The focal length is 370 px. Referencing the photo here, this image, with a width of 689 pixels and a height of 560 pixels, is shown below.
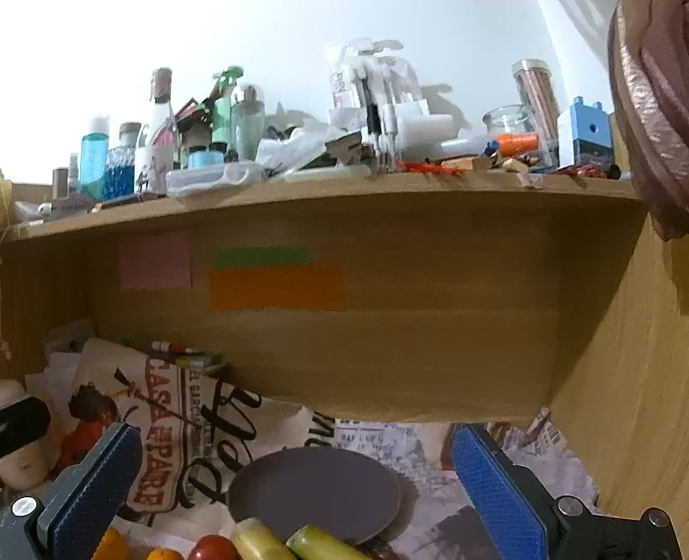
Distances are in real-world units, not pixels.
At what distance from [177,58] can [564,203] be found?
2.033ft

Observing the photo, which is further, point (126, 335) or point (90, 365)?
point (126, 335)

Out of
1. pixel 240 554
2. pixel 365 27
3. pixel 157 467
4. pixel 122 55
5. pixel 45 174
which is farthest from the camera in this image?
pixel 45 174

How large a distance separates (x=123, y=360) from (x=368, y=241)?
1.215 feet

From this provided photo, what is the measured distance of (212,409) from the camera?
43.3 centimetres

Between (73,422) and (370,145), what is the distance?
0.528m

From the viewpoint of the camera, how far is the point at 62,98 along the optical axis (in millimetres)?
548

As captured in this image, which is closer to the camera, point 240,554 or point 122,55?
point 240,554

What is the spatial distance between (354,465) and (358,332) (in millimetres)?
180

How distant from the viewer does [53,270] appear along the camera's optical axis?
467 mm

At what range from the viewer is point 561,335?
450 mm

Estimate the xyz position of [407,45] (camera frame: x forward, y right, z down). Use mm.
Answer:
(472, 105, -355)

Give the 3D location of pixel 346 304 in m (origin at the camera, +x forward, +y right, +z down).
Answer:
(0.507, 0.002, 0.034)

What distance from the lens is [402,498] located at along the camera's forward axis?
37.1cm

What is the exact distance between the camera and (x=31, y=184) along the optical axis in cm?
40.9

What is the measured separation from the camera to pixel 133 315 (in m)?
0.552

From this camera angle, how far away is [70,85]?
1.781ft
